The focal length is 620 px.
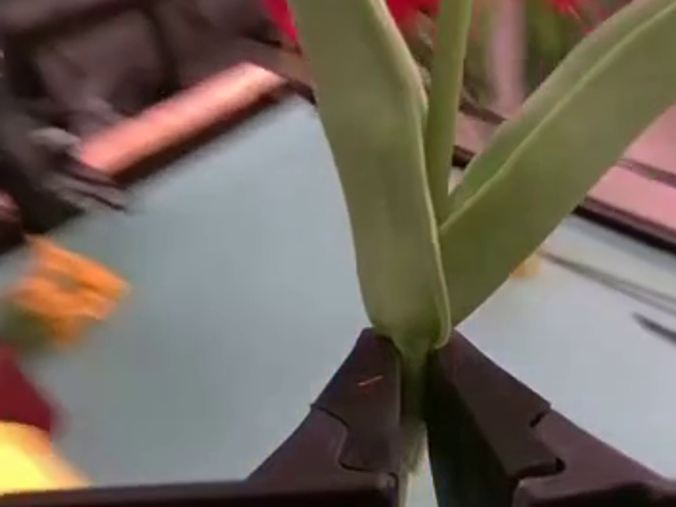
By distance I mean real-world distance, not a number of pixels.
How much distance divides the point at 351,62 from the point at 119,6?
105.7 cm

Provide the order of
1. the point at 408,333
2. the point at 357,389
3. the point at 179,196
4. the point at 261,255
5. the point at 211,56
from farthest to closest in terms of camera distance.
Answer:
the point at 211,56, the point at 179,196, the point at 261,255, the point at 408,333, the point at 357,389

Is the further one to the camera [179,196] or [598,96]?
[179,196]

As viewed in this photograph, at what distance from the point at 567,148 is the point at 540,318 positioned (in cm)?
44.7

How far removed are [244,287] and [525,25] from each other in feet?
1.188

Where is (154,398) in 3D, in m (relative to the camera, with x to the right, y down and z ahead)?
(-0.154, 0.123, 0.530)

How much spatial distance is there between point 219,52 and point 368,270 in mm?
3518

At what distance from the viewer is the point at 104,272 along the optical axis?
62.7cm

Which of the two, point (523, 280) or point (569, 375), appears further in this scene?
point (523, 280)

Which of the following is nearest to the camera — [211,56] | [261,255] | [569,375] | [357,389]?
[357,389]

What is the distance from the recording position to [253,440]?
0.482m

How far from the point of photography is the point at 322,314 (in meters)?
0.575

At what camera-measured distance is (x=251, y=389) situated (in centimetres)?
52.2

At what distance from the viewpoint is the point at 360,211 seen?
0.108 m

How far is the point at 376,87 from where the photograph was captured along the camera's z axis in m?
0.103

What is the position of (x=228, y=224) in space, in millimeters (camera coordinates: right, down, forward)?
(-120, -32, 699)

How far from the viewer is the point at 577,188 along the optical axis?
0.111 meters

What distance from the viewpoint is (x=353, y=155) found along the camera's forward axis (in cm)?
10.7

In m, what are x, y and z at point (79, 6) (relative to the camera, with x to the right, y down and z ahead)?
(-0.402, -0.385, 0.980)

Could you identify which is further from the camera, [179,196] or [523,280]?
[179,196]

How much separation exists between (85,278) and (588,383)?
1.537 feet

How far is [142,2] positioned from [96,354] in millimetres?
704

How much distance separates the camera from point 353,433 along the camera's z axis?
0.223 feet
